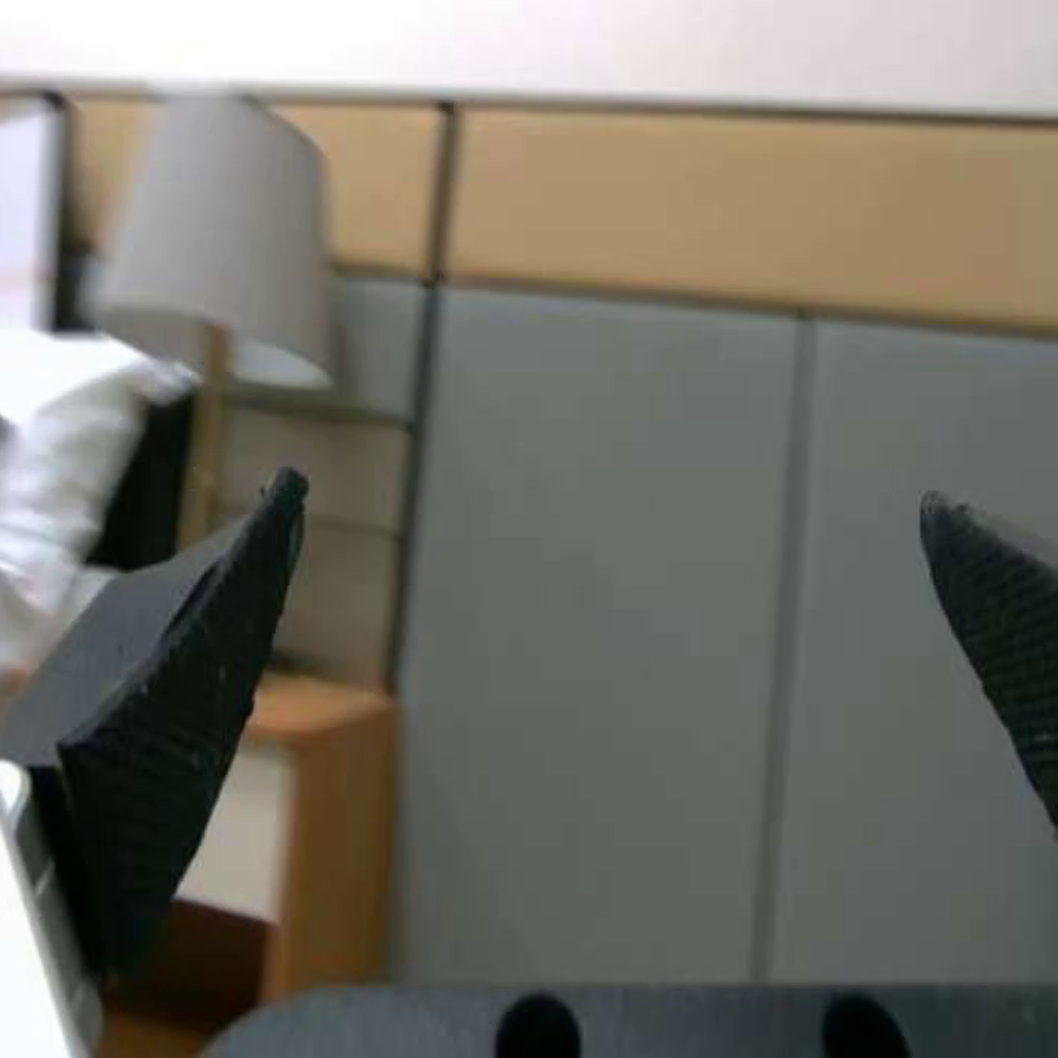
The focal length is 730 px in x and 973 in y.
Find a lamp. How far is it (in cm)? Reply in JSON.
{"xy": [211, 283], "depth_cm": 83.0}
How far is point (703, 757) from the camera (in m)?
0.98
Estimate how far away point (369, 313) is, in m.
1.10
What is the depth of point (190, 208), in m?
0.85
